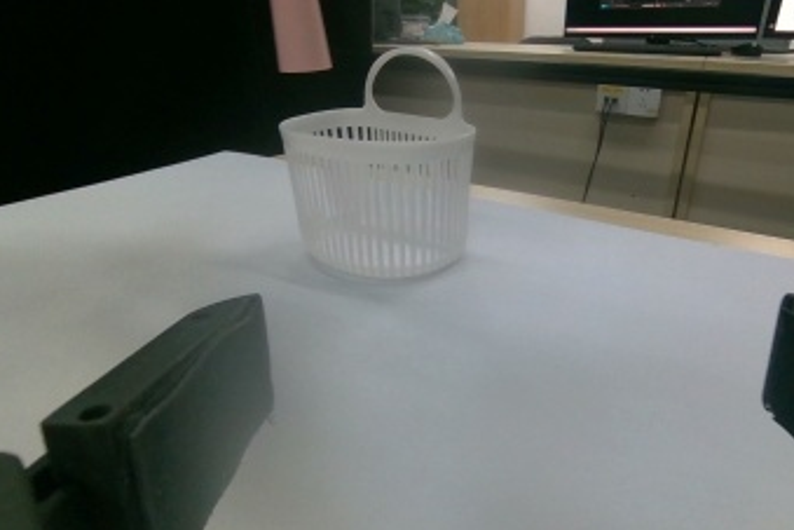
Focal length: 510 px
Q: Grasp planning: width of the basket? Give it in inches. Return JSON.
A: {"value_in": 5.0}
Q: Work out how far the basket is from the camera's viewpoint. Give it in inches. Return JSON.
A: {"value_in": 12.3}
